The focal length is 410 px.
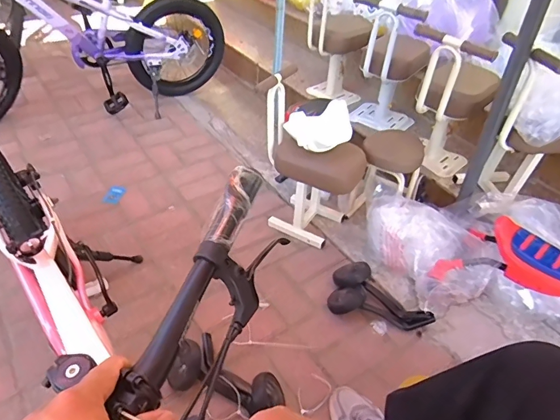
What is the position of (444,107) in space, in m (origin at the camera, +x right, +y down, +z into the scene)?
(0.494, -0.308, 1.249)

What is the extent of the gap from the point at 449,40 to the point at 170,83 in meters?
1.264

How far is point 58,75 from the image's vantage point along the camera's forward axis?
6.386 ft

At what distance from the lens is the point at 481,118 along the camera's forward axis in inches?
58.85

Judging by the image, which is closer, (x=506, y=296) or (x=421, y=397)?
(x=421, y=397)

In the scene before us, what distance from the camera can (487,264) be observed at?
3.597 ft

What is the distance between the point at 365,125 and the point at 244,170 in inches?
47.32

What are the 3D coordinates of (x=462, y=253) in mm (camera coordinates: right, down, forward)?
(488, 116, 1112)

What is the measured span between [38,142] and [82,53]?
1.287 ft

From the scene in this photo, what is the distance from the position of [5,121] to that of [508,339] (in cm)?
193.4

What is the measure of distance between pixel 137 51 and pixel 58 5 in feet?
1.070

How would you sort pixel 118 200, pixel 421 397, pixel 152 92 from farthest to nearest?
pixel 152 92, pixel 118 200, pixel 421 397

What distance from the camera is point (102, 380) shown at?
0.315m

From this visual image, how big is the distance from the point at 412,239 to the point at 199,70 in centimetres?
131.9

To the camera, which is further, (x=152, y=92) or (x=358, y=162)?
(x=152, y=92)

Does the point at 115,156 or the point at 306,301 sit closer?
the point at 306,301

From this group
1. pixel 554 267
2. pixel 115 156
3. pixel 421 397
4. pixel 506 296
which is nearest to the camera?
pixel 421 397

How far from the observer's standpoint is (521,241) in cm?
108.0

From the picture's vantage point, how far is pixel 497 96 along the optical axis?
1.149m

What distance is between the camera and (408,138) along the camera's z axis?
1.287 m

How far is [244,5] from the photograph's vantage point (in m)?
2.327

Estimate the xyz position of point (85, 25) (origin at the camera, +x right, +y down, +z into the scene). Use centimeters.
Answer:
(-73.6, -69.8, 153.5)

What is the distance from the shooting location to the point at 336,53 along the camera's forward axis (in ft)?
5.147
